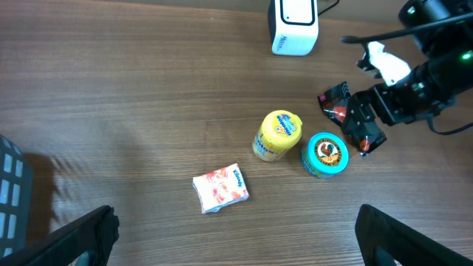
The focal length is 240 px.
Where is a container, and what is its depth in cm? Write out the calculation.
Position in the image: (279, 132)
Edge pixels: (260, 127), (293, 145)
Size in the image = √((293 - 260)² + (145 - 127)²) = 38 px
Real size ≈ 5.3 cm
Distance from the camera = focal length × real size / size in the image = 240 × 5.3 / 38 = 33.5 cm
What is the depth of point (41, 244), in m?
0.065
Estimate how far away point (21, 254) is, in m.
0.060
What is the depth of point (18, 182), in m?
0.296
